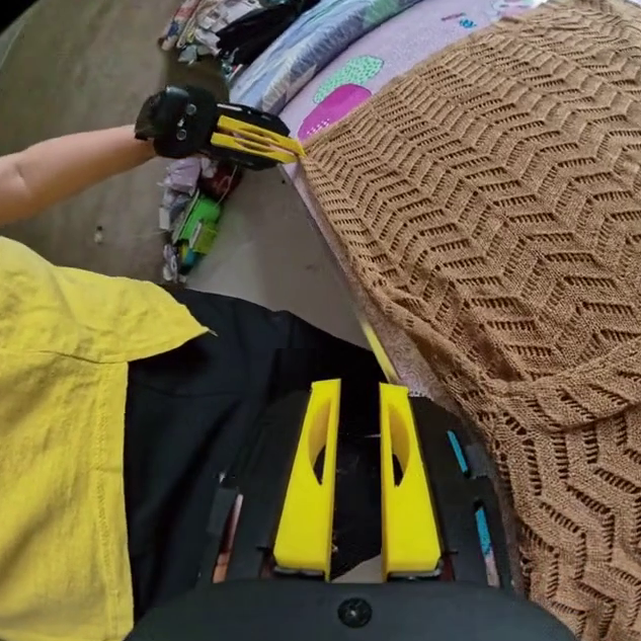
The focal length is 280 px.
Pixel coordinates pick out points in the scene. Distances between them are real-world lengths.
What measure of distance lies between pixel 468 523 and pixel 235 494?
0.063 m

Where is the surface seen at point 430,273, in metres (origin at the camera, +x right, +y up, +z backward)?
(0.072, 0.033, -0.183)

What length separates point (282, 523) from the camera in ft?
0.190

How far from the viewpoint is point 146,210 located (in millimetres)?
2147

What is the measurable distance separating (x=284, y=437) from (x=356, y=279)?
0.568 ft

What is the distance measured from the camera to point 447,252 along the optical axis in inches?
7.03

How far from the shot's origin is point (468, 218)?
0.570 ft

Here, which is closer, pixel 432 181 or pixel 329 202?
pixel 432 181

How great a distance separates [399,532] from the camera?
5.3 cm

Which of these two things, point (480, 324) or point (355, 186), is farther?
point (355, 186)

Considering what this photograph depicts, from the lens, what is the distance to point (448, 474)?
0.219ft

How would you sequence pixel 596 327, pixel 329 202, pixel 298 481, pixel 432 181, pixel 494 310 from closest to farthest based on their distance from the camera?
pixel 298 481 → pixel 596 327 → pixel 494 310 → pixel 432 181 → pixel 329 202

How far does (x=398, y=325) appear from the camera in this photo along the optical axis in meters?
0.192

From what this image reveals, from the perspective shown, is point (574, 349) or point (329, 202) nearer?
point (574, 349)

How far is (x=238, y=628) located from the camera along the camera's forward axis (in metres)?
0.030

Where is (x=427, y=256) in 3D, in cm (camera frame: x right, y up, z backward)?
(7.2, 4.6, -18.8)

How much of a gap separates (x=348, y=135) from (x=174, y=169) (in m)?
2.477

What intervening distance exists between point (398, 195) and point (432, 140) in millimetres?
63

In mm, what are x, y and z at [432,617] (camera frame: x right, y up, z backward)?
(19, -51, -29)

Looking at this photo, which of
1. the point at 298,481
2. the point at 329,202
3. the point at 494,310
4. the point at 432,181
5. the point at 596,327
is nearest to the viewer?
the point at 298,481

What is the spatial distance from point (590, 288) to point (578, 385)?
0.180 ft

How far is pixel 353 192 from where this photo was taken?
0.258 m
